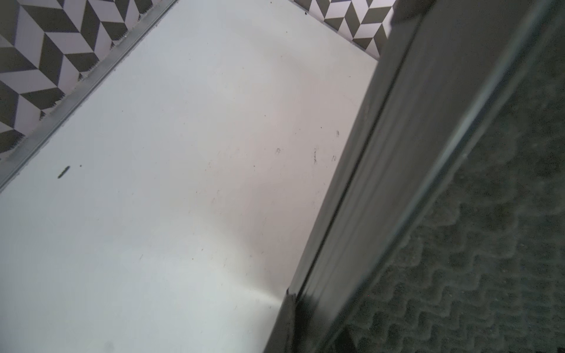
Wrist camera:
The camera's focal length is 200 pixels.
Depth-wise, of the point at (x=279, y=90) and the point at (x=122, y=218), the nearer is the point at (x=122, y=218).
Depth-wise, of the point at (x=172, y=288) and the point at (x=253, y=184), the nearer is the point at (x=172, y=288).
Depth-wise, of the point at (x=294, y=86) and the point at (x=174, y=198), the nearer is the point at (x=174, y=198).
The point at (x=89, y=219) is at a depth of 15 cm.
